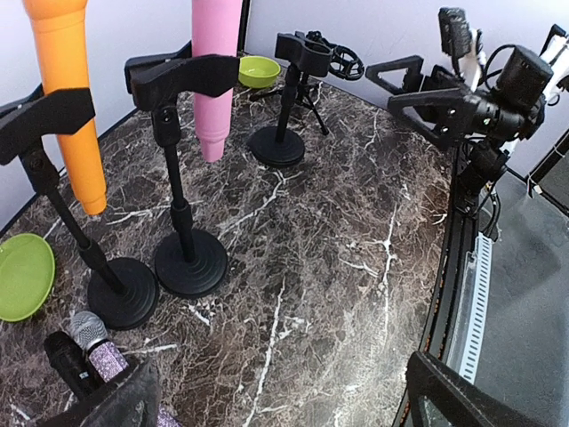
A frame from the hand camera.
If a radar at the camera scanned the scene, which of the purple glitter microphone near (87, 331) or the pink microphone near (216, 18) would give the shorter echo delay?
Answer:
the pink microphone
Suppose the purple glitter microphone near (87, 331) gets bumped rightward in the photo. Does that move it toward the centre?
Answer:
yes
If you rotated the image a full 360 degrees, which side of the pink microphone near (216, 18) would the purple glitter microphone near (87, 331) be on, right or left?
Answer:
left
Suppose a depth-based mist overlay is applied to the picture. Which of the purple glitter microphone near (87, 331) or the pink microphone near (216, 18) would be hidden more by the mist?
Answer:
the purple glitter microphone
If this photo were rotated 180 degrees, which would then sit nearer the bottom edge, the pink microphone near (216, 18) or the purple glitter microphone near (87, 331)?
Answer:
the pink microphone
